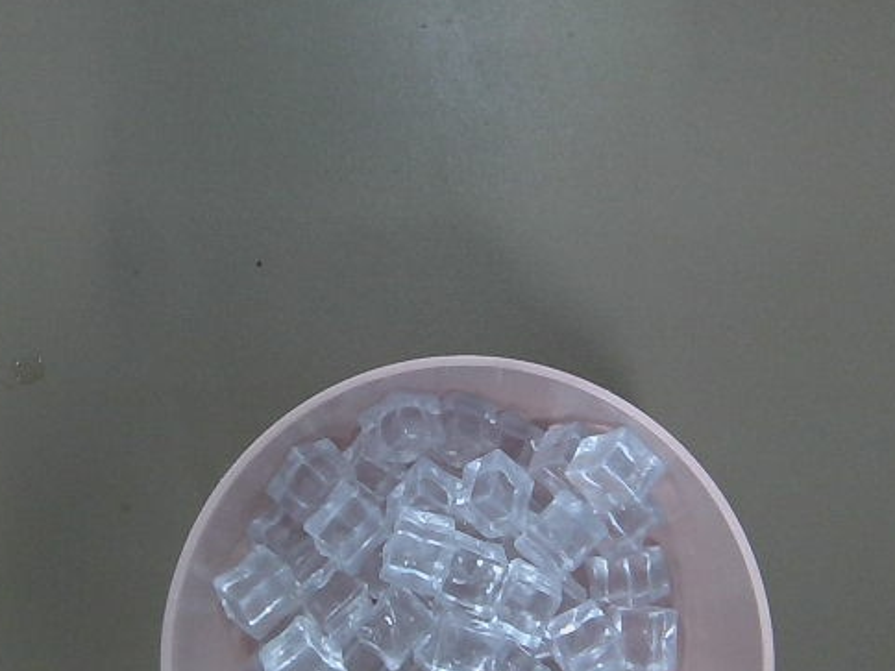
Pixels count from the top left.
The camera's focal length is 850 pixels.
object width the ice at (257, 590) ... 27 mm
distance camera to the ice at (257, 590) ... 313 mm
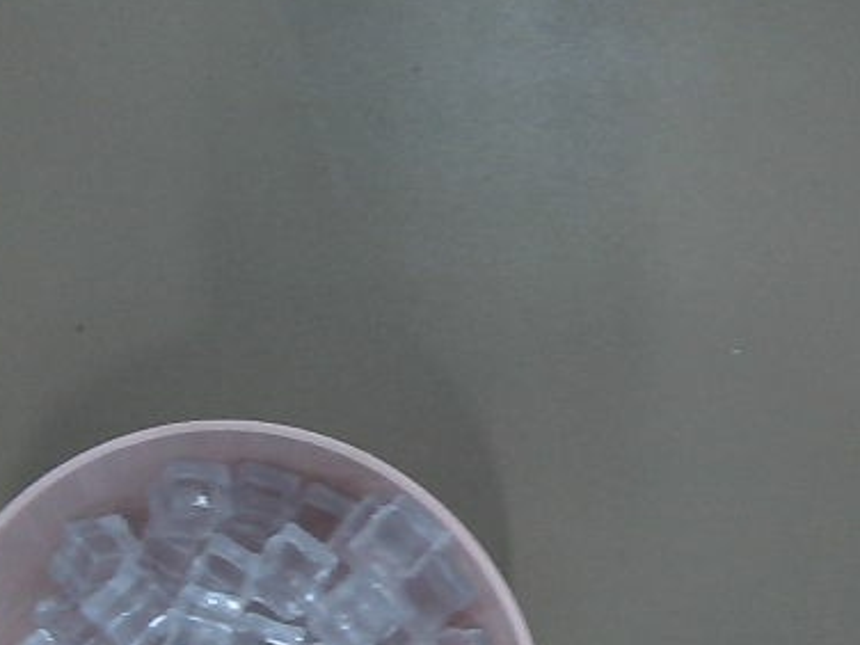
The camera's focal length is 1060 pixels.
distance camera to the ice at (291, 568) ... 362 mm
